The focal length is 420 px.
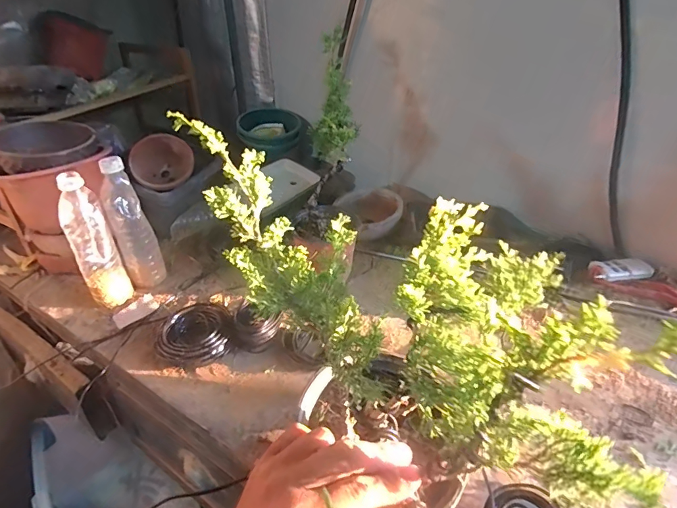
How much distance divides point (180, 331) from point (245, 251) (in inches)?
14.79

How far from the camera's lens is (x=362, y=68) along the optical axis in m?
0.800

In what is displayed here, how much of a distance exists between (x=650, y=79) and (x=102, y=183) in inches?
30.22

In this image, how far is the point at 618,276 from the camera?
65.7 cm

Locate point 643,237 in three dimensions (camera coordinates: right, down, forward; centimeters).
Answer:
(46.8, -2.6, 69.1)

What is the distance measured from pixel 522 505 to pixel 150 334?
0.478 m

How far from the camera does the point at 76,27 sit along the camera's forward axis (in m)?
0.793

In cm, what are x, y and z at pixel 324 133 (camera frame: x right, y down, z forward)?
(-2.1, -16.7, 58.4)

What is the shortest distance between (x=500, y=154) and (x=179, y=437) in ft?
2.258

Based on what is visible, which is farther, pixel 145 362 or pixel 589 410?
pixel 145 362

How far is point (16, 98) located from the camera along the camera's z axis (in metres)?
0.607

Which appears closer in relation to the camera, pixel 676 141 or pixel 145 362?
pixel 145 362

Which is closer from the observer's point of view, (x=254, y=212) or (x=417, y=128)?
(x=254, y=212)

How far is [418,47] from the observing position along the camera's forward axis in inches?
29.74

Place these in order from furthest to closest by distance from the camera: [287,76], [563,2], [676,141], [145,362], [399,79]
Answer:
[287,76], [399,79], [563,2], [676,141], [145,362]

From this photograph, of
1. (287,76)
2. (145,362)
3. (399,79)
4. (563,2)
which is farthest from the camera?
(287,76)

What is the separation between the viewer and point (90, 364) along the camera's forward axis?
0.632 m

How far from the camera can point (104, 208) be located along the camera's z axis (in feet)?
1.954

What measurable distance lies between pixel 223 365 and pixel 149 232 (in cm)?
24.2

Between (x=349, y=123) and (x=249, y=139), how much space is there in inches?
15.18

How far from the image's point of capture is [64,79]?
672 millimetres

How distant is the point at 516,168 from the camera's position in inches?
30.46

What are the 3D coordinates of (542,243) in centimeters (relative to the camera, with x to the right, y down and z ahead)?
(35.5, -1.8, 77.1)
